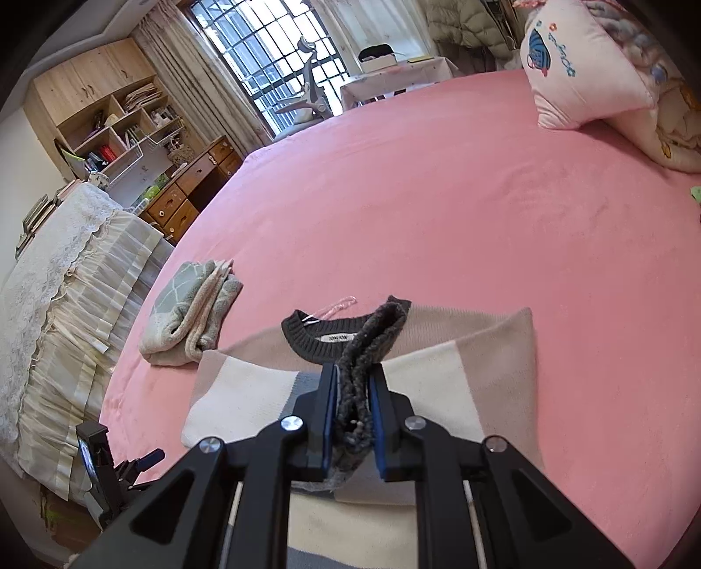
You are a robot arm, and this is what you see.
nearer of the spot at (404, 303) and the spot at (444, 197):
The spot at (404, 303).
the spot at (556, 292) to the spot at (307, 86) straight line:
2.058 m.
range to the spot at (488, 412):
0.204 m.
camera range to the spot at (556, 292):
0.243 m.
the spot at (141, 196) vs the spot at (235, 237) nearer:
The spot at (235, 237).
